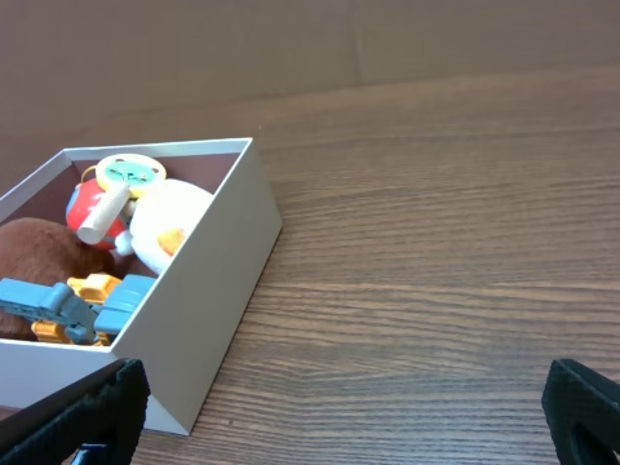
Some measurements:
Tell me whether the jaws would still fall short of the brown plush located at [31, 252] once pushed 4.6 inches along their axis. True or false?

True

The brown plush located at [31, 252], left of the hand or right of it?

left

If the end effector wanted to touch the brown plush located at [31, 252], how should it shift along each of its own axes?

Left 8.3 inches, down 2.4 inches, forward 7.0 inches

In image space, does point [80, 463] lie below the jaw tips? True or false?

True

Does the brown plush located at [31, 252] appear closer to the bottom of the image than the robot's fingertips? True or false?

False

